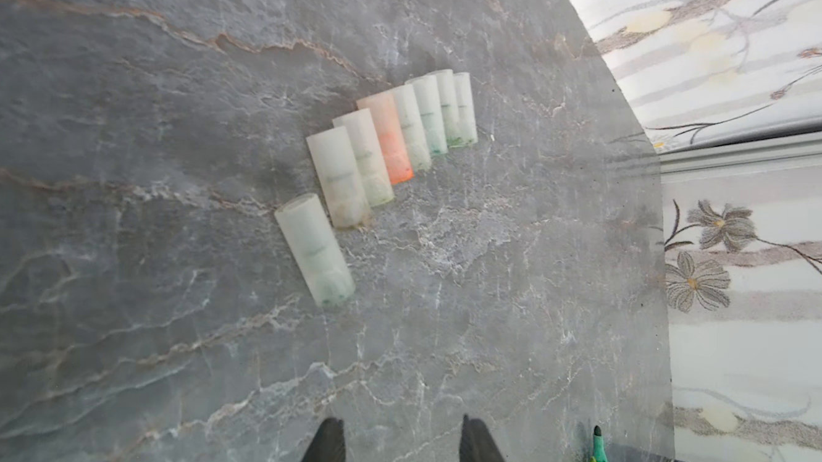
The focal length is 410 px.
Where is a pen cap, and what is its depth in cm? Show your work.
Location: (333, 156)
Edges: (325, 131), (354, 226)
Size in pixels = √((354 - 325)² + (226 - 131)²) = 99 px
Real size ≈ 3.4 cm
Depth = focal length × real size / size in pixels = 410 × 3.4 / 99 = 14.1 cm
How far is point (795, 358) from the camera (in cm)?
63.4
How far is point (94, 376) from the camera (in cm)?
10.1
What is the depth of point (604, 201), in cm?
45.1
